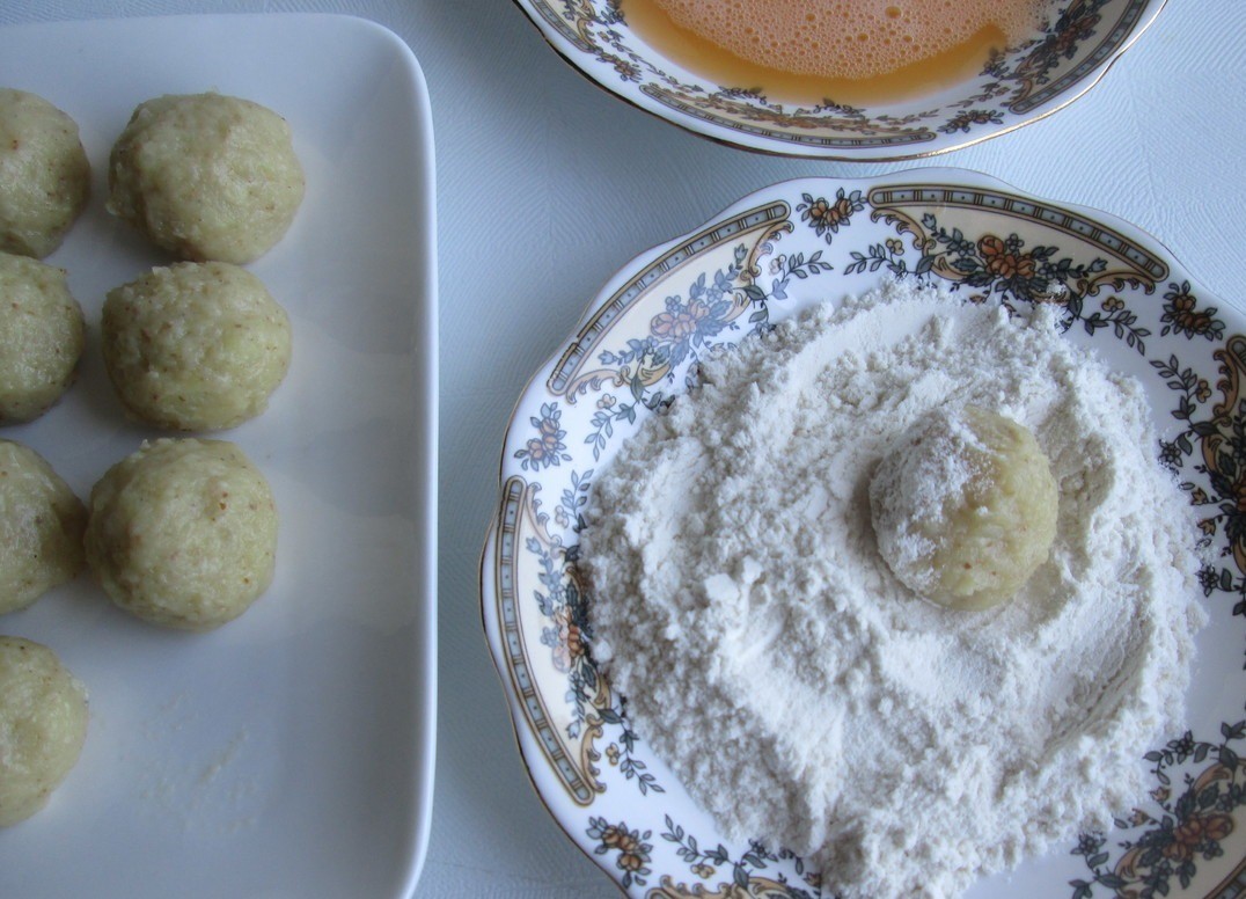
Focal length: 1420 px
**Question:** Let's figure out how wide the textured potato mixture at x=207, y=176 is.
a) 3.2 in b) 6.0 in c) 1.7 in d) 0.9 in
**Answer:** c)

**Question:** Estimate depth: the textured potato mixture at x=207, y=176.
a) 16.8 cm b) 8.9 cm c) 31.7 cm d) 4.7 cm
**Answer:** c)

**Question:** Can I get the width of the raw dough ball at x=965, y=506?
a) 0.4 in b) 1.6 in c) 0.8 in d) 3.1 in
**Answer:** b)

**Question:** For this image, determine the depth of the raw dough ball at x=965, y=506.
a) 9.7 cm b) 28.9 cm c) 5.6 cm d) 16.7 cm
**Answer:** b)

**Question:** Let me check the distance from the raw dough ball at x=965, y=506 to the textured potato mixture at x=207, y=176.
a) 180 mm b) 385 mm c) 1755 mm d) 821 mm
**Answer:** a)

